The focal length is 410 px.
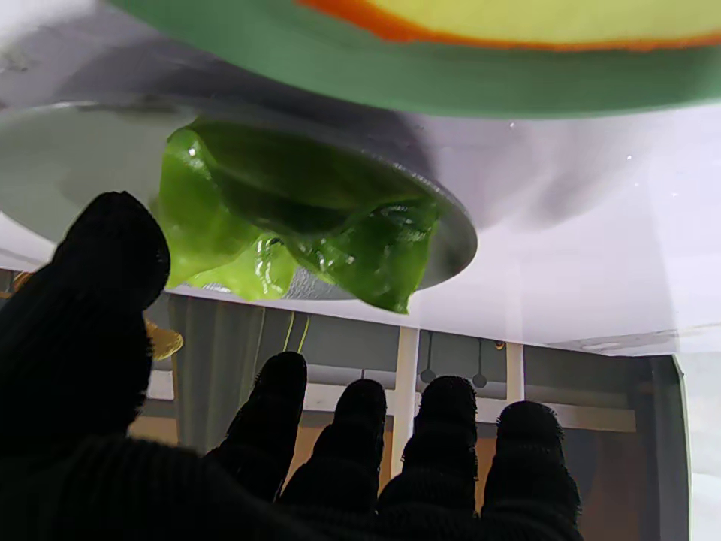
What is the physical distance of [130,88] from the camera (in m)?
0.105

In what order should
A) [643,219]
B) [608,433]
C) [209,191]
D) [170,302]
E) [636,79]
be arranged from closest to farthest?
[636,79] → [209,191] → [643,219] → [170,302] → [608,433]

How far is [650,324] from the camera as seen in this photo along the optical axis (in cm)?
35.1

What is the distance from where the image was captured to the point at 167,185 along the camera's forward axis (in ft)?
0.389

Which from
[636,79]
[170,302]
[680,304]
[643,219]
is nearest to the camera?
[636,79]

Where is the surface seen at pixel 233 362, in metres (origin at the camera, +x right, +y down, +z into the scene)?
(-0.121, 0.087, 0.377)

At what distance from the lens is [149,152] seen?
0.402 ft

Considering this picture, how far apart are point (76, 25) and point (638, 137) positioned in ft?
0.470

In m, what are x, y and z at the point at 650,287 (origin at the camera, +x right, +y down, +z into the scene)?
(0.167, 0.010, 0.253)

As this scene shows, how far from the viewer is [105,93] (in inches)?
4.20

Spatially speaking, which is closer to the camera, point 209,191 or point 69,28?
point 69,28

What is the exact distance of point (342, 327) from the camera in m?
0.418

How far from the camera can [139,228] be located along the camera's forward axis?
0.260ft

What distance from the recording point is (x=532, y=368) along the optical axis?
505 millimetres

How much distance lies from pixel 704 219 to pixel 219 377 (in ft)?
1.158

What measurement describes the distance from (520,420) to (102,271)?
113 mm

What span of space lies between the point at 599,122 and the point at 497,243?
0.303ft

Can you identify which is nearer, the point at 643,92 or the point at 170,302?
the point at 643,92

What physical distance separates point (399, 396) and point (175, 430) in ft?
0.738

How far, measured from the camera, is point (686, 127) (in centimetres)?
11.5

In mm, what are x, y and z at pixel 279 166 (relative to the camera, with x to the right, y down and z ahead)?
(-21, -27, 106)

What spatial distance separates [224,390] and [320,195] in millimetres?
318

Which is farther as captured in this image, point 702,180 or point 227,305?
point 227,305
